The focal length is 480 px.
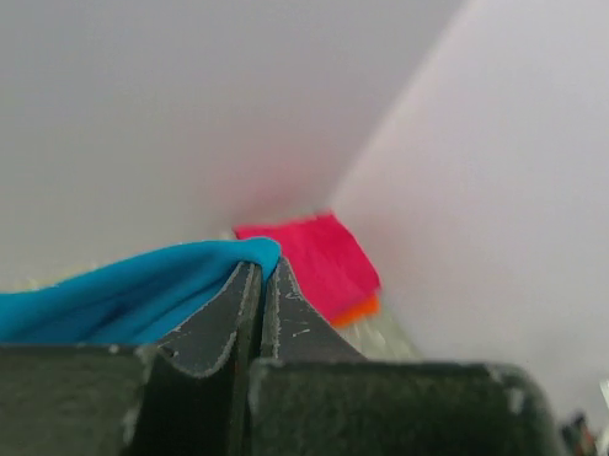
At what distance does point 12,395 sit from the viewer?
0.104 ft

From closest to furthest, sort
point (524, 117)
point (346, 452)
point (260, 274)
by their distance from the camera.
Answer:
point (346, 452), point (260, 274), point (524, 117)

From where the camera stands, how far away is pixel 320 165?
0.88 metres

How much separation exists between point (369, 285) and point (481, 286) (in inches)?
7.53

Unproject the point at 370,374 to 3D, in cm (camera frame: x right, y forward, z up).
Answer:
(0.5, 3.3, -1.0)

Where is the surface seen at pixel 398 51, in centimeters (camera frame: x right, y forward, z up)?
(14.5, 74.3, 27.6)

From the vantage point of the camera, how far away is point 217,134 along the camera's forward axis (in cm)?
65.7

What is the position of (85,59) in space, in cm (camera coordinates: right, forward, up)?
(-21.6, 45.8, 16.6)

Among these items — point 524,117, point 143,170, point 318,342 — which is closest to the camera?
point 318,342

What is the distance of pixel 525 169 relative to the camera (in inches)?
29.76

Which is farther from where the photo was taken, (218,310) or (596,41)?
(596,41)

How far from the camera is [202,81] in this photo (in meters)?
0.57

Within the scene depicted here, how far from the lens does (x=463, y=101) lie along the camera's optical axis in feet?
2.67

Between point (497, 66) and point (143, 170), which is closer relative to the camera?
point (143, 170)

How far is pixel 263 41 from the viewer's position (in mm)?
572

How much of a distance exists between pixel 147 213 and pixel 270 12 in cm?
33.7

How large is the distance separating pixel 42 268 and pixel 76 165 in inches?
7.74

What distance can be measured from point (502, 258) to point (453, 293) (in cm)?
11.8

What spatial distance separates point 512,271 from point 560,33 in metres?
0.37

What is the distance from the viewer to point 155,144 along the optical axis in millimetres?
604

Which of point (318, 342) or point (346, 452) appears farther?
point (318, 342)

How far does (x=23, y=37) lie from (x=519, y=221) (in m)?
0.72

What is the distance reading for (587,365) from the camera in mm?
739
